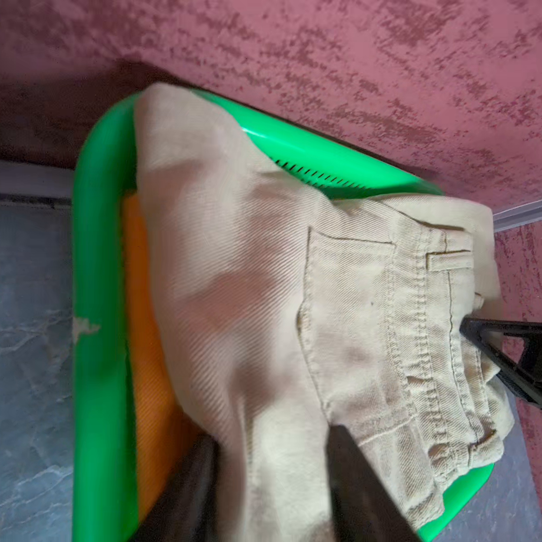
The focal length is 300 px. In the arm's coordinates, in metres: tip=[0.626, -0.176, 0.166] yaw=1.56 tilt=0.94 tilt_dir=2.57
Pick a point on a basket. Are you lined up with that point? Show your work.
Basket: at (95, 281)
Spot straight below the gripper: (147, 399)
Error right in the image ≈ -0.051 m
Error up in the image ≈ 0.050 m
Image right, in the arm's axes = (cos(yaw), sin(yaw)) = (cos(1.56), sin(1.56)) = (0.011, 1.000)
Image up, in the arm's axes = (-sin(yaw), cos(yaw)) = (-1.000, 0.011)
Move = error right * image right + error up * image up = -0.051 * (0.011, 1.000) + 0.050 * (-1.000, 0.011) = (-0.051, -0.050) m
New position = tip + move = (0.626, -0.176) + (-0.051, -0.050) = (0.575, -0.226) m
Distance to move = sqrt((-0.051)^2 + (-0.050)^2) = 0.071 m
Lined up (within 0.02 m)? 0.071 >= 0.02, so no
